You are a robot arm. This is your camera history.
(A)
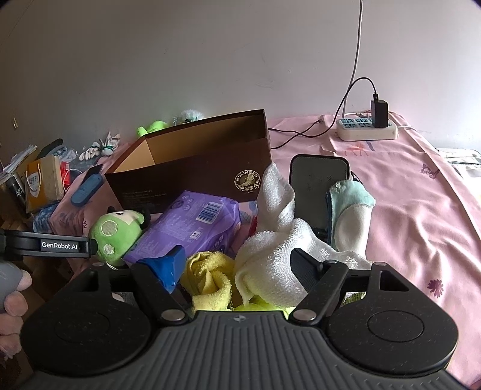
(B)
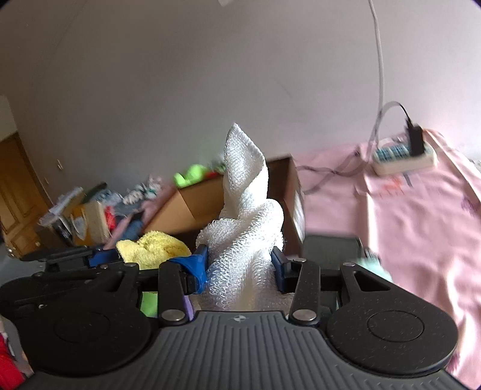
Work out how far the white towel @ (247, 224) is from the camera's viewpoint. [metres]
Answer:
0.134 m
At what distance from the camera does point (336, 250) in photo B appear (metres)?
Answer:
0.179 m
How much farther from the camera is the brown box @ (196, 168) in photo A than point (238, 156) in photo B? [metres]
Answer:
0.184 m
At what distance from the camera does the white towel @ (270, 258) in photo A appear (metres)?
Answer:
0.177 m
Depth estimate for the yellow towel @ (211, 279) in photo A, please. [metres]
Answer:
0.187 m
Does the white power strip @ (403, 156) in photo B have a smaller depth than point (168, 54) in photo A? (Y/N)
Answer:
Y
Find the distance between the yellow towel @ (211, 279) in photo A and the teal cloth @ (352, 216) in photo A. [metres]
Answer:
0.146 m
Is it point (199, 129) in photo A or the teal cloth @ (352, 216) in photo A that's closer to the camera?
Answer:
The teal cloth @ (352, 216) in photo A
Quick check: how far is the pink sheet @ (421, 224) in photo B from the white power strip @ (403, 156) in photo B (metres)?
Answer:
0.227 m
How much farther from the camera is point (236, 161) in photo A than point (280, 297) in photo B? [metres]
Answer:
0.233 m
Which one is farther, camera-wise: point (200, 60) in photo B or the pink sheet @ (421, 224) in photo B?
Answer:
Point (200, 60) in photo B
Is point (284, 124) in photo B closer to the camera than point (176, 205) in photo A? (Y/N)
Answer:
N
